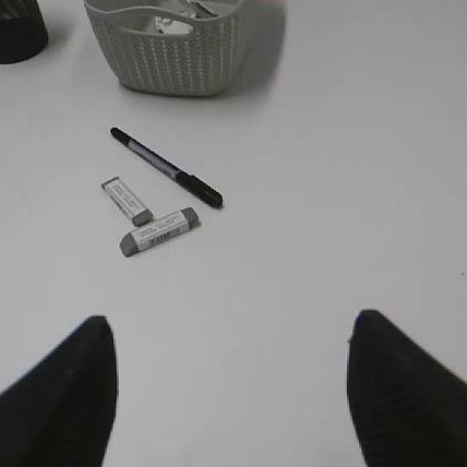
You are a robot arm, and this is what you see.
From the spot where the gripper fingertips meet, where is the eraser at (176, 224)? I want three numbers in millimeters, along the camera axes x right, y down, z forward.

(-49, -40, 303)

